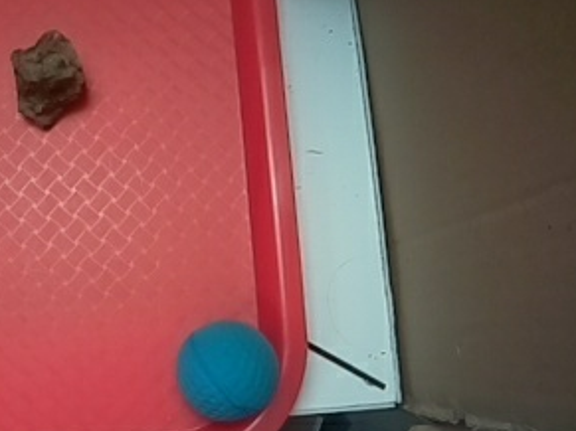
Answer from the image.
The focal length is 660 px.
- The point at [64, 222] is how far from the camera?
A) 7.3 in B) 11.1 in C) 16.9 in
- B) 11.1 in
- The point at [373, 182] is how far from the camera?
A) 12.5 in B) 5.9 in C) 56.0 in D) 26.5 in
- A) 12.5 in
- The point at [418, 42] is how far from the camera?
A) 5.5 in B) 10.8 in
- B) 10.8 in
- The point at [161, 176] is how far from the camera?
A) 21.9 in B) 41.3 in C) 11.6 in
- C) 11.6 in
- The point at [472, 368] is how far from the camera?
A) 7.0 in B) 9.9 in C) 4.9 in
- B) 9.9 in
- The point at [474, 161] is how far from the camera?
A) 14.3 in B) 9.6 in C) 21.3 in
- B) 9.6 in
